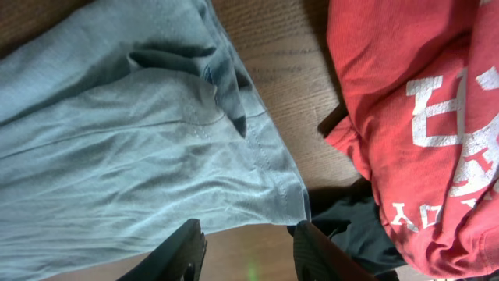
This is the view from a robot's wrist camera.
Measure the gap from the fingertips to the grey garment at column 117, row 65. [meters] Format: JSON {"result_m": 0.111}
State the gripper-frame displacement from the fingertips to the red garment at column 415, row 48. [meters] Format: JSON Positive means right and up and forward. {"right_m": 0.080, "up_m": 0.061, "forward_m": 0.055}
